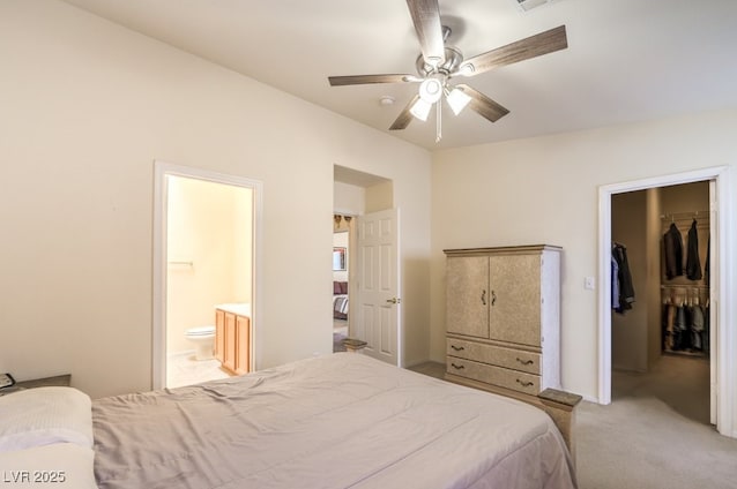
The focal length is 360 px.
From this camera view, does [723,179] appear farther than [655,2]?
Yes

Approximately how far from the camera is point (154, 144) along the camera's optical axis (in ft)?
7.91

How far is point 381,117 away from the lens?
3.59m

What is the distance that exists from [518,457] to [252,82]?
3.05 m

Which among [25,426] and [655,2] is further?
[655,2]

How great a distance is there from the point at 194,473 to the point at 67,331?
1589 mm

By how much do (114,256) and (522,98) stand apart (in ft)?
10.8

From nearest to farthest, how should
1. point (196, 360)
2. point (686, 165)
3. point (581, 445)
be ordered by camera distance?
point (581, 445) < point (686, 165) < point (196, 360)

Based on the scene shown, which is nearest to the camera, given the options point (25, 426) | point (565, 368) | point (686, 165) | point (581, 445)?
point (25, 426)

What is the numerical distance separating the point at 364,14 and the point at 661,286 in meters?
5.70

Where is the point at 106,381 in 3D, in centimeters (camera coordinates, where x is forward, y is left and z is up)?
(219, 161, -84)

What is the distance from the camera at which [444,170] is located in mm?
4637

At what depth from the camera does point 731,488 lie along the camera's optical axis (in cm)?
208

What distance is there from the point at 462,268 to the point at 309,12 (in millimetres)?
2672

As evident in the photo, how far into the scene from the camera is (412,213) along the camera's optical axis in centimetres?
452

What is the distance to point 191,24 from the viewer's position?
2234 millimetres

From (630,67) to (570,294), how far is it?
211 centimetres

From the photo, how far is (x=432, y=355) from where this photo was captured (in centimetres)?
466

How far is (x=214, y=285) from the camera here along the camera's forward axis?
5133mm

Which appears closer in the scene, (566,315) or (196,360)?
(566,315)

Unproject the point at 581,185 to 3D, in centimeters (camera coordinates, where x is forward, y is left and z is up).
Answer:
(359, -216, 60)

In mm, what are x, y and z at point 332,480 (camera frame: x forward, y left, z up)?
(1023, 105, -680)

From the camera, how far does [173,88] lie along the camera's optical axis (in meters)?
2.51
